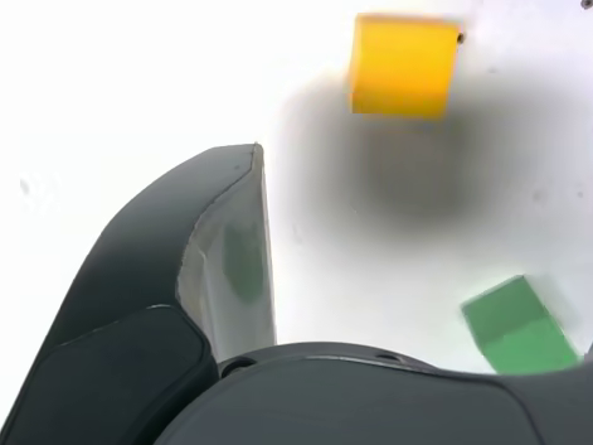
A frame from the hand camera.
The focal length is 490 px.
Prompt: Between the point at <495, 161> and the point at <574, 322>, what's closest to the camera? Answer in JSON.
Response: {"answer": "point at <495, 161>"}

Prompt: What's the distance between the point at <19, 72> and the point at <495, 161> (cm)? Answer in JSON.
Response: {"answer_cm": 26.6}

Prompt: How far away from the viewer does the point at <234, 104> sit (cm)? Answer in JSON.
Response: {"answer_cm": 26.2}

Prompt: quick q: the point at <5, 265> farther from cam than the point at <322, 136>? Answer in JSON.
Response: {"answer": true}

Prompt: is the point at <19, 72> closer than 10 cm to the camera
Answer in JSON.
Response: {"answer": false}

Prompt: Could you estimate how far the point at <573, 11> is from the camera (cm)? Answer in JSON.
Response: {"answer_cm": 23.4}

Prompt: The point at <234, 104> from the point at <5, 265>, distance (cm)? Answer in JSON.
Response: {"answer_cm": 19.6}

